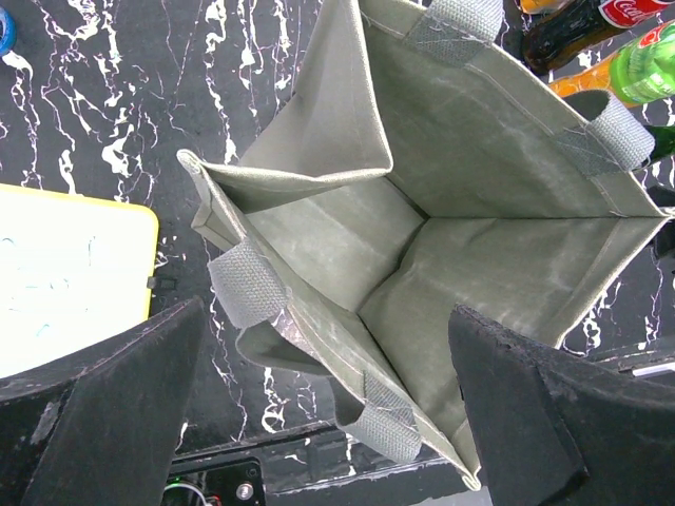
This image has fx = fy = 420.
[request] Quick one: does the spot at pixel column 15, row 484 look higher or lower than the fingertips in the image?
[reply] Lower
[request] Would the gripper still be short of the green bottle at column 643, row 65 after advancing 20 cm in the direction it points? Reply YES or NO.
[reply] YES
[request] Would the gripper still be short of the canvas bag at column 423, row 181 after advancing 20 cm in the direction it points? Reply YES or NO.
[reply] YES
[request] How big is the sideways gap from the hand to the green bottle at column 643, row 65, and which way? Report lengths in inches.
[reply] Right 11.6 in
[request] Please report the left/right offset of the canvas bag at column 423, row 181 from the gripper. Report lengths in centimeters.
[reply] Right 10.1 cm
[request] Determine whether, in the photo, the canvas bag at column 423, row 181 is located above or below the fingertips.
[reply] Above
